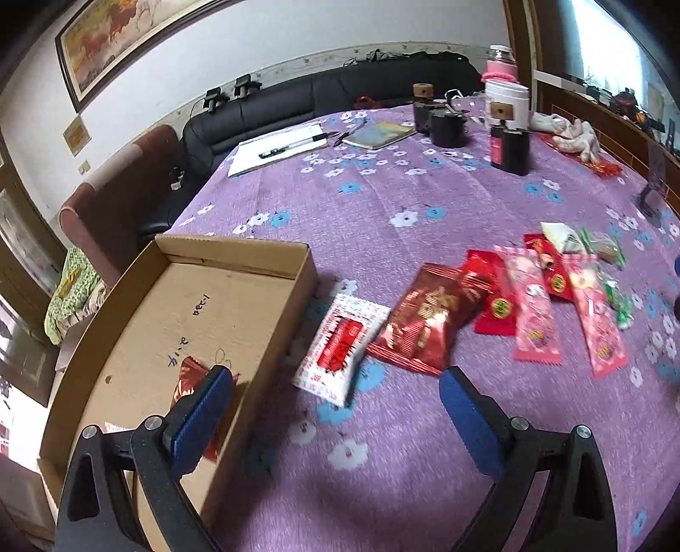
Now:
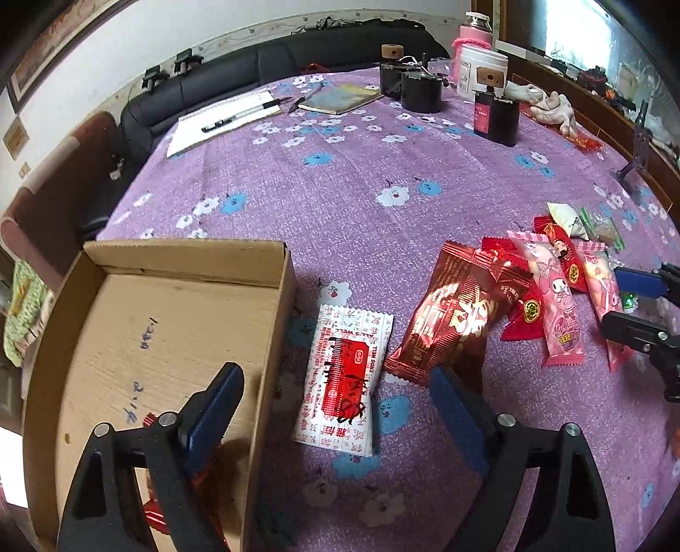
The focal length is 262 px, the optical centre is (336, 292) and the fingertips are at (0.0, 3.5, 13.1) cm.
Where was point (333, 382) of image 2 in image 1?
[330, 344]
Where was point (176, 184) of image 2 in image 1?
[235, 199]
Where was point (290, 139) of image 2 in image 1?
[331, 170]
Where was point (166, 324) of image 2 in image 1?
[215, 300]
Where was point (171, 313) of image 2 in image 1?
[219, 293]
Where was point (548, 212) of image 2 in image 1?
[541, 230]
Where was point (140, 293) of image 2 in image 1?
[197, 277]
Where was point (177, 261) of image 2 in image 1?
[233, 255]
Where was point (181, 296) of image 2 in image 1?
[230, 281]
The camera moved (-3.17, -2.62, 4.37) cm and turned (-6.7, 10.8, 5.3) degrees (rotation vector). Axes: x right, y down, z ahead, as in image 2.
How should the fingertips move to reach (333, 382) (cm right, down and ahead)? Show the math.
Same point in image 1: (330, 344)
Lens distortion: small
Corrected for the turn = (330, 344) rotated by (6.7, -10.8, -5.3) degrees = (284, 316)
Parallax in y = 316 - 382 = -66 px
Pixels from centre = 316 - 292 = 24 px
Depth = (focal length × move down - pixels from centre × move ahead) / parallax = (262 × (-2.62) - 24 × 4.37) / (-66) = (-686.44 - 104.88) / (-66) = -791.32 / (-66) = 12.0 cm
Right of the camera ≈ -0.1 cm
Down from the camera ≈ 4.3 cm
Offset = (right, down, depth) - fingertips = (-0.1, 4.3, 12.0) - (0.0, 3.5, 13.1) = (-0.1, 0.8, -1.1) cm
If I closed now, would that point be between the fingertips? yes
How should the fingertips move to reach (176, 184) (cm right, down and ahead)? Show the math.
Same point in image 1: (235, 199)
Lens distortion: too large to triangulate
Depth ≈ 23.9 cm
Right of the camera ≈ -18.2 cm
Down from the camera ≈ -12.4 cm
Offset = (right, down, depth) - fingertips = (-18.2, -12.4, 23.9) - (0.0, 3.5, 13.1) = (-18.2, -15.9, 10.8) cm
If I closed now, would that point be between the fingertips? no
